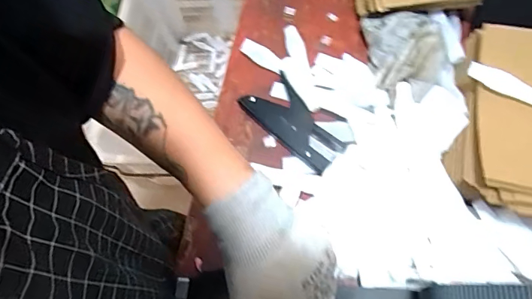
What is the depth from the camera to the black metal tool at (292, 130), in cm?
55.2
